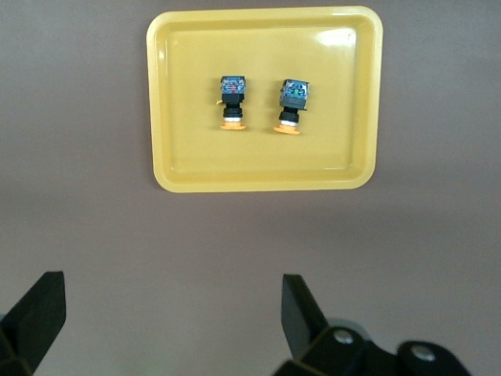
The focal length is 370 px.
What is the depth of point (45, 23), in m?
0.549
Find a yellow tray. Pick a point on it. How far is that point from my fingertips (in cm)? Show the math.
Where the fingertips would meet: at (176, 282), depth ~ 16.4 cm
Yellow tray: at (323, 46), depth ~ 54.4 cm
Ahead = object depth - fingertip depth = 54.4 - 16.4 = 38.0 cm
Right of the fingertips ~ 19.1 cm
Down from the fingertips ~ -20.9 cm
Straight-line distance = sqrt(ahead**2 + right**2 + down**2) = sqrt(38.0**2 + 19.1**2 + (-20.9)**2) = 47.4 cm
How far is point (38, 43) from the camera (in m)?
0.554
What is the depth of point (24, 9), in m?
0.546
